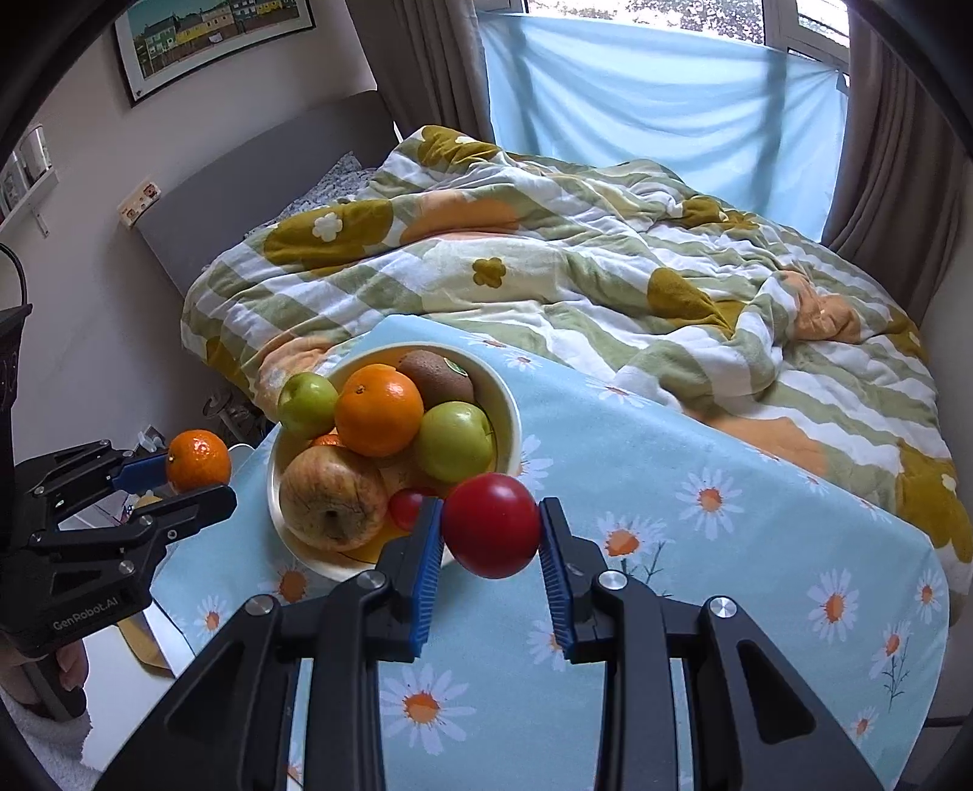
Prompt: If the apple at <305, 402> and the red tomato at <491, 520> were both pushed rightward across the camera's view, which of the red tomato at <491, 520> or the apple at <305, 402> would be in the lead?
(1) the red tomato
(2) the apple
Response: 1

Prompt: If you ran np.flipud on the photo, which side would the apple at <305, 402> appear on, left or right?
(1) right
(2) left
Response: 2

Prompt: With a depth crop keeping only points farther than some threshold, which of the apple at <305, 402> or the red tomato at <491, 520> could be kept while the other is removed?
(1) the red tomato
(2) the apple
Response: 2

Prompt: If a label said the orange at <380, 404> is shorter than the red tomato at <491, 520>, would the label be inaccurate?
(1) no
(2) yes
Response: 2

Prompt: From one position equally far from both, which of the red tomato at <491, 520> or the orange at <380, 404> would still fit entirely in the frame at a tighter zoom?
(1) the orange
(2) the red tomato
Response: 2

